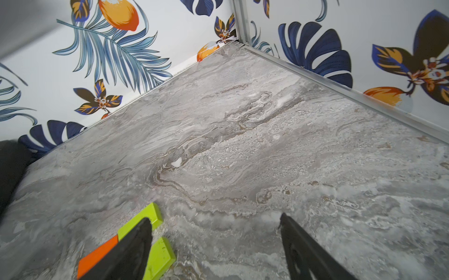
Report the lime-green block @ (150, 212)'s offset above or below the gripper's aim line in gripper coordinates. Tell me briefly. The gripper should go 110mm down.
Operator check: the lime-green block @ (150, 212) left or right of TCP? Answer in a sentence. Aligning the TCP with the lime-green block @ (150, 212) requires a shift to the left.
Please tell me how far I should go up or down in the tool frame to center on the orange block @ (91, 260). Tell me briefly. You'd move 152mm down.
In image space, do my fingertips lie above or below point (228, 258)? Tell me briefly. In the image, the fingertips are above point (228, 258).
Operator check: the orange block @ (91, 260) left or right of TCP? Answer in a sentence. Aligning the TCP with the orange block @ (91, 260) requires a shift to the left.
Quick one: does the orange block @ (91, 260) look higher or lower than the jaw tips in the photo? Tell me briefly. The orange block @ (91, 260) is lower in the photo.
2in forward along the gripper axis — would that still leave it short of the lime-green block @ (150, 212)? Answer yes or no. yes
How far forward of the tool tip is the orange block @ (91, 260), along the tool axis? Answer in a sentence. The approach-axis offset between the TCP and the orange block @ (91, 260) is 59mm.
